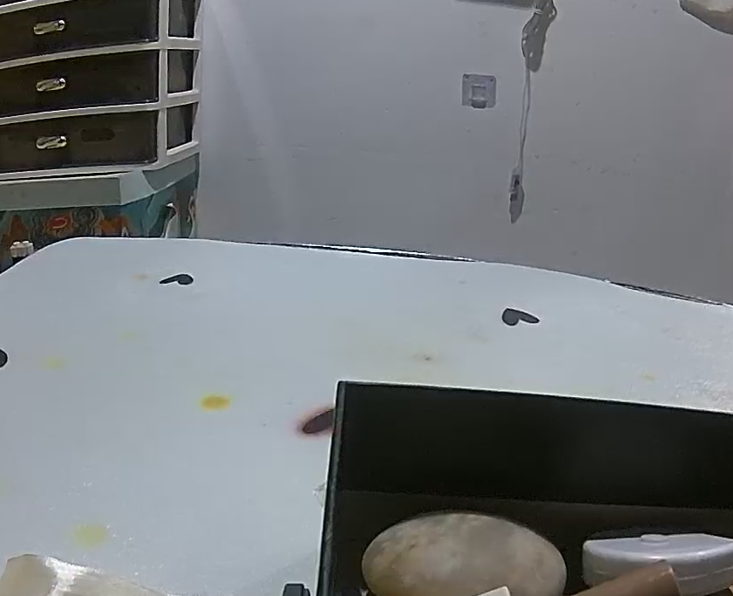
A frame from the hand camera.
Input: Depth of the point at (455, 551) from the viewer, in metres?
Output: 0.186
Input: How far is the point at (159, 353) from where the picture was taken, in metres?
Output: 0.362
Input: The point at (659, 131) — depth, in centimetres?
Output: 101.3
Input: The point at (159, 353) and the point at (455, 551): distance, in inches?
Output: 9.2
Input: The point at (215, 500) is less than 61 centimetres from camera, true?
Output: yes
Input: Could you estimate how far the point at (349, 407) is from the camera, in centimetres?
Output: 20.4
